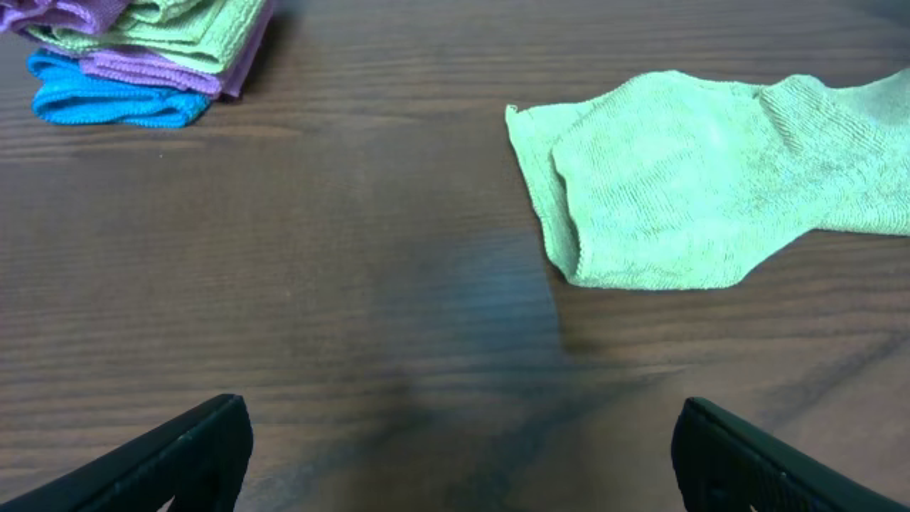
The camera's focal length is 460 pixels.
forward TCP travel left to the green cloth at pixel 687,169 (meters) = 0.17
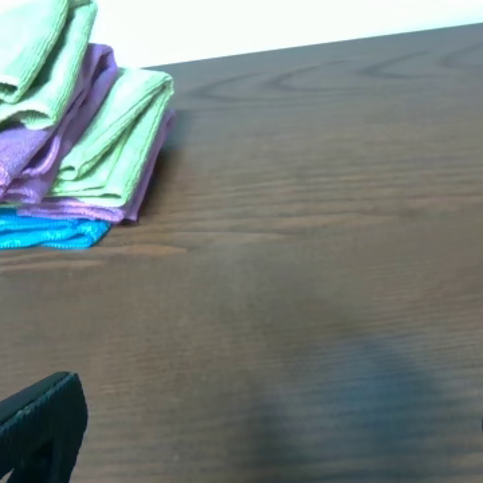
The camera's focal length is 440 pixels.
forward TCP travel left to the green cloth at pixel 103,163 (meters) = 0.24
